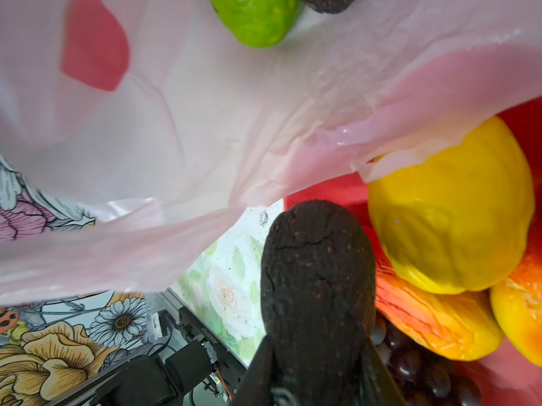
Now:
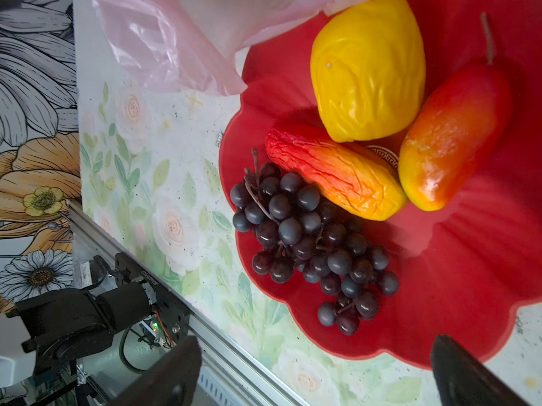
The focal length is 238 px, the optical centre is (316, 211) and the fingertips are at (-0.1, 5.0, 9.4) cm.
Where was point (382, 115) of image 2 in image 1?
[475, 273]
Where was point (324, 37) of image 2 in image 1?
[390, 188]
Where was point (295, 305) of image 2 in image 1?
out of view
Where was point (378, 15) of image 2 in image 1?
[473, 174]
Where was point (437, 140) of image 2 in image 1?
out of view
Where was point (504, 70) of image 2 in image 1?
out of view
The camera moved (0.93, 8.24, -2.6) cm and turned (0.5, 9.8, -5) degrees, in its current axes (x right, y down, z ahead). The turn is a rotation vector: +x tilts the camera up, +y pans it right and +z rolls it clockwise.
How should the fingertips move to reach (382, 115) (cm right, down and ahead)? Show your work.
Match in image 1: (475, 273)
Lens distortion: small
Corrected for the turn = (475, 273) rotated by (-0.5, -9.8, 5) degrees = (417, 280)
Shift in y = 280 - 115 = 165 px
Pixels from centre = 280 - 211 = 69 px
Depth = (focal length * move down - pixels from centre * move ahead) / shift = (238 * 8.24 - 69 * (-2.6)) / 165 = (1961.12 - (-179.4)) / 165 = 2140.52 / 165 = 13.0 cm
Right of the camera ≈ 3.6 cm
Down from the camera ≈ -5.0 cm
Offset = (right, down, depth) - fingertips = (3.6, -5.0, 13.0) - (-0.1, 5.0, 9.4) = (3.7, -10.0, 3.6) cm
Is that point where the fingertips would close? no
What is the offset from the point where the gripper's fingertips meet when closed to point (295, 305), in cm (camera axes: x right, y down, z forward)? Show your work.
Match in image 1: out of view, so can't triangulate
Depth ≈ 21.0 cm
Right of the camera ≈ -1.9 cm
Down from the camera ≈ 7.7 cm
Offset = (right, down, depth) - fingertips = (-1.9, 7.7, 21.0) - (-0.1, 5.0, 9.4) = (-1.8, 2.7, 11.6) cm
Is that point where the fingertips would close? no
